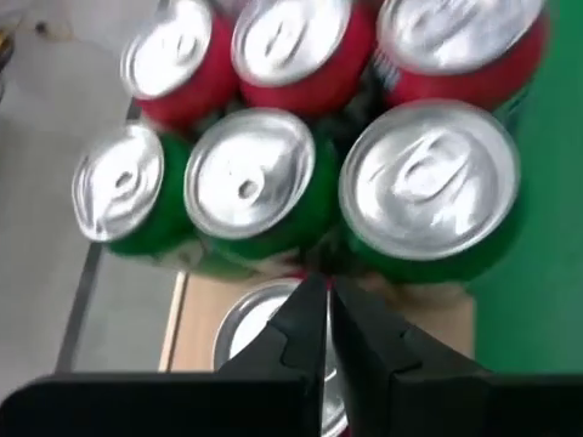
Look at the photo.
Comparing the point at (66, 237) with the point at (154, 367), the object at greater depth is the point at (66, 237).
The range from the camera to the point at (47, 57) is 79.0 in.
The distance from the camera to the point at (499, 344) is 9.6 in.
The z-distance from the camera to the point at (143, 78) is 7.1 in.
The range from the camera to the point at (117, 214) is 6.1 in.
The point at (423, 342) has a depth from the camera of 2.6 in.
